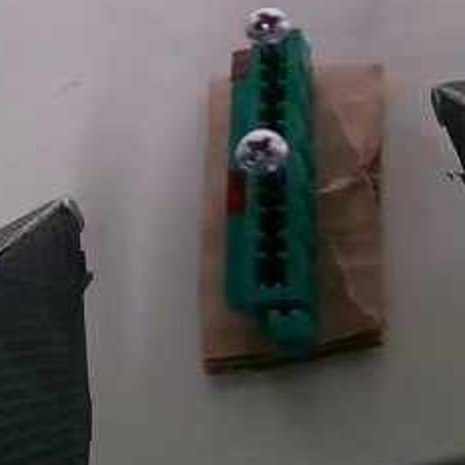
Report the longest visible dimension of the small green terminal block @ 269,277.
(A) 7.8 centimeters (B) 4.8 centimeters (C) 2.9 centimeters (D) 1.8 centimeters
-> B
How far from the camera would you say the small green terminal block @ 269,277 is?
(A) 7.1 centimeters (B) 10.1 centimeters
-> B
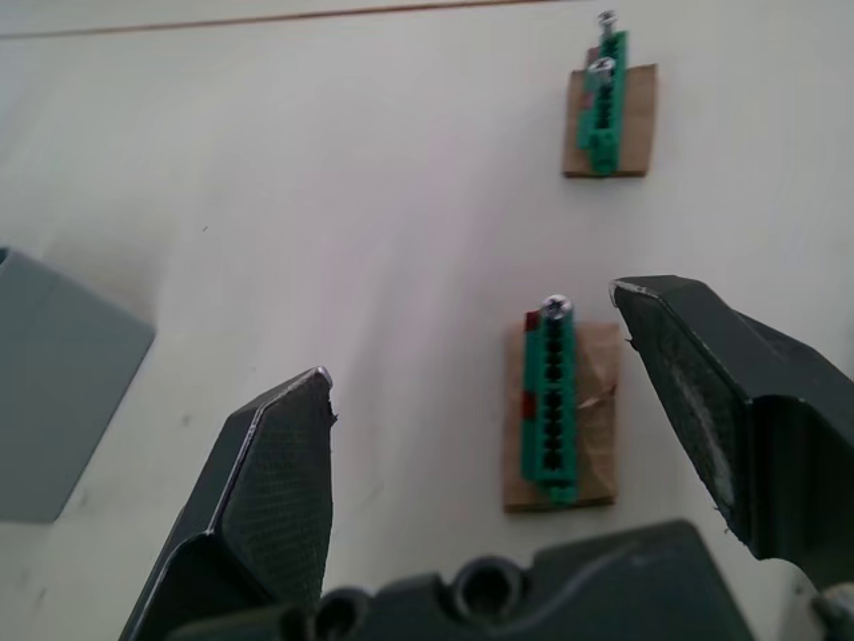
How far from the camera would you say the small green terminal block @ 550,457 is?
(A) 11.7 centimeters (B) 18.6 centimeters
-> A
